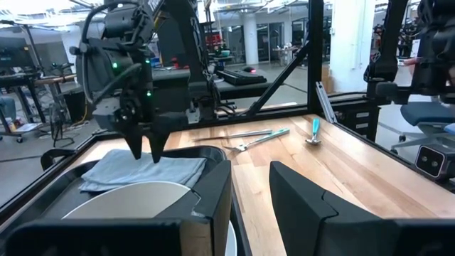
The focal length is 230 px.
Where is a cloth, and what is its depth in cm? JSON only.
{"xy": [119, 171], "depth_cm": 49.6}
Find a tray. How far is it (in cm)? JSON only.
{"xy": [62, 198], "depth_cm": 43.2}
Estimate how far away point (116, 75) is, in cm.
34.0
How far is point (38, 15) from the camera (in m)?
3.78
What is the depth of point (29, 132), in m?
3.22
